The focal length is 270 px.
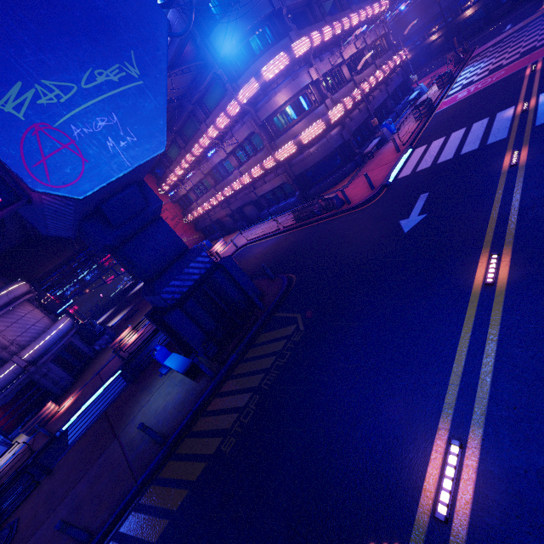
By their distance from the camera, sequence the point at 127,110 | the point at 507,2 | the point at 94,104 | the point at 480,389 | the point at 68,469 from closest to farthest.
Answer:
the point at 480,389
the point at 94,104
the point at 127,110
the point at 68,469
the point at 507,2

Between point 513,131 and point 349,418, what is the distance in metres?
13.9

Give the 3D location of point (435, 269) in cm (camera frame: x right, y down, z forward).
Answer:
(493, -6, 819)

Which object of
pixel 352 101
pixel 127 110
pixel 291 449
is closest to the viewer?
pixel 291 449

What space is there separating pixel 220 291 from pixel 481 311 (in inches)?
373

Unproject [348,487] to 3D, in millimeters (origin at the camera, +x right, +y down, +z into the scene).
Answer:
(1447, 4097, 5172)

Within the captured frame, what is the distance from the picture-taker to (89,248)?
35156mm

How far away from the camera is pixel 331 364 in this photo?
7785mm

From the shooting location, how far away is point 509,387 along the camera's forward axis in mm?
4859

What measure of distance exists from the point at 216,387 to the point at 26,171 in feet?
28.7

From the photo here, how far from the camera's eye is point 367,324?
8148 mm

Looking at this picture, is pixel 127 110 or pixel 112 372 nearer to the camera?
pixel 127 110

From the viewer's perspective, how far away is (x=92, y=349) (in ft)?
87.7

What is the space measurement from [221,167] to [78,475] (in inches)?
988

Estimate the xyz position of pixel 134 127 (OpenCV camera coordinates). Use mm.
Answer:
(-4333, -4548, 8586)

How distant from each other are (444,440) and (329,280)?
716 centimetres

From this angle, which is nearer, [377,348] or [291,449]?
[291,449]

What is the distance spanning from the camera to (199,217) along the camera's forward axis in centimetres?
3612

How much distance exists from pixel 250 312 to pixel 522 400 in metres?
10.1

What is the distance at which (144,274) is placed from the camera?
12.0m

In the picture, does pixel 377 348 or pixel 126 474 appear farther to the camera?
pixel 126 474

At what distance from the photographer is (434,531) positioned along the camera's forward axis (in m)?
4.05

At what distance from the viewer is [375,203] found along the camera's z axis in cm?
1471
